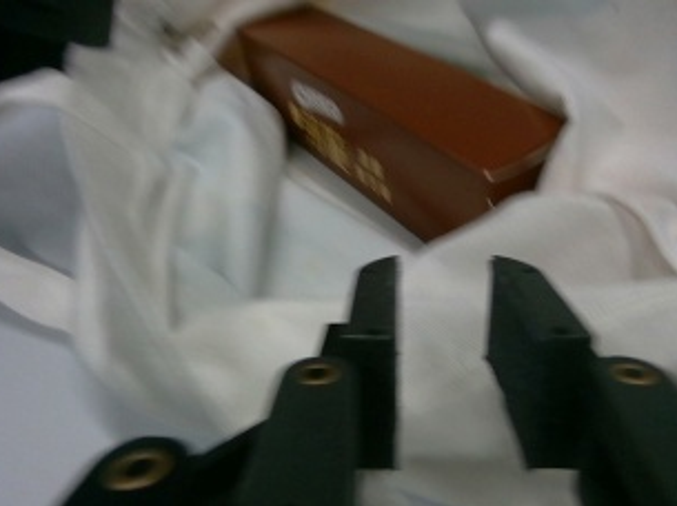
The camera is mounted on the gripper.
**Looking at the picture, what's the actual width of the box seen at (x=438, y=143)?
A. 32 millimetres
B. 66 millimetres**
B.

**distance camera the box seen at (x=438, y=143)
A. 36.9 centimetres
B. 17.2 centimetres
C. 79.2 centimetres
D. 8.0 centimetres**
B.

